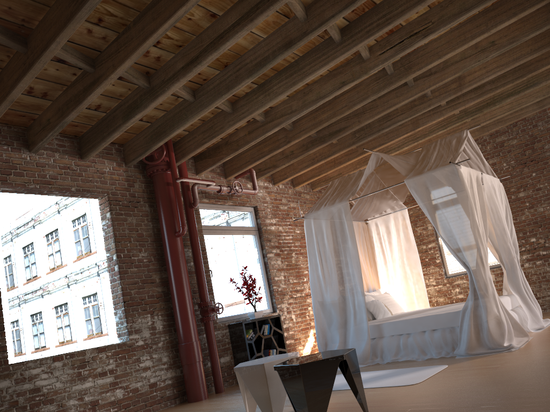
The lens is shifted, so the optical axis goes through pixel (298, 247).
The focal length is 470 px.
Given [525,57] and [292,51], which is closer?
[292,51]

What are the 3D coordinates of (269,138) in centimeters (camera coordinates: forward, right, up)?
(693, -43, 158)

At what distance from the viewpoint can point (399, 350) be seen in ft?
18.8

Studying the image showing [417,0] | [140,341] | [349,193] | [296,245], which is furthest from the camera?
[296,245]

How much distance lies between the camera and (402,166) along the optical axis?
6.02m

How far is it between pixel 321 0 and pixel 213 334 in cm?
413

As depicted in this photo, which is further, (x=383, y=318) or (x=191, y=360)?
(x=383, y=318)

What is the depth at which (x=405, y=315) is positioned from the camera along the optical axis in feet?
21.0

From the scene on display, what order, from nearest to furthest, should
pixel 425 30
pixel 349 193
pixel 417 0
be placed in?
1. pixel 417 0
2. pixel 425 30
3. pixel 349 193

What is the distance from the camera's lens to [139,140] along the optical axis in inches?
233

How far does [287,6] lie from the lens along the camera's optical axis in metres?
4.27

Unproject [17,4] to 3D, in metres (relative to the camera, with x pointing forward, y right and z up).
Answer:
(3.52, -2.10, 1.81)

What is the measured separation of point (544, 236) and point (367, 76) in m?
4.34

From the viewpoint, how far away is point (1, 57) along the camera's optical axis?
4.03 m

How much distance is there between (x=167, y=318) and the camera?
19.8 ft

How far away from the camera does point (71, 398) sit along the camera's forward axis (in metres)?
4.90

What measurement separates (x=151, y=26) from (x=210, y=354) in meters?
3.98

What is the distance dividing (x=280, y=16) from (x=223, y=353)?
14.3ft

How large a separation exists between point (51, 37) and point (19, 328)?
33.5 m

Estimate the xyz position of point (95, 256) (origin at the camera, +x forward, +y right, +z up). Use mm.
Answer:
(25739, -11012, -502)

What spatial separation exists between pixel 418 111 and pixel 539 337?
3422 millimetres

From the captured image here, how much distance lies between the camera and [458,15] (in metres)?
4.65

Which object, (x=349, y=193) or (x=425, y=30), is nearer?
(x=425, y=30)
